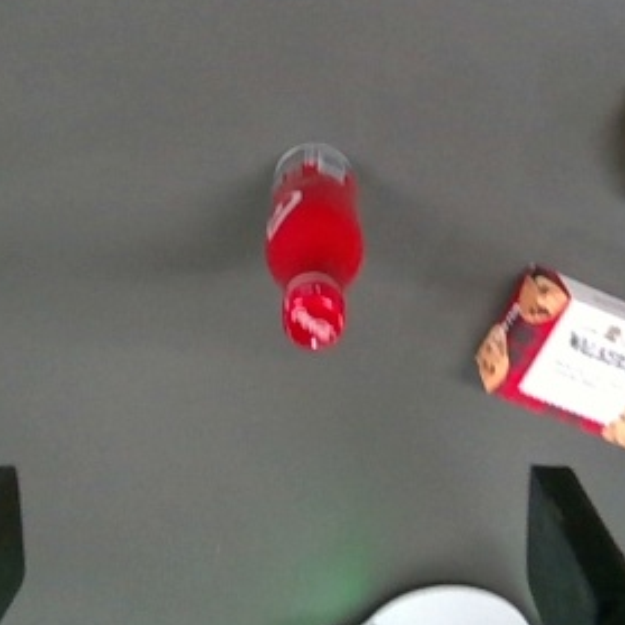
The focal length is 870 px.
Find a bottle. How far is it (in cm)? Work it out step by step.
Location: (312, 236)
Endpoints: (267, 247), (361, 247)
Size in the image = 361 − 267 = 94 px
True size ≈ 4.9 cm
Distance from the camera = focal length × true size ÷ size in the image = 870 × 4.9 ÷ 94 = 45.4 cm
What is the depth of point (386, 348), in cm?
60.6
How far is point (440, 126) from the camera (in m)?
0.552
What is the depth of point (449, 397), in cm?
62.1
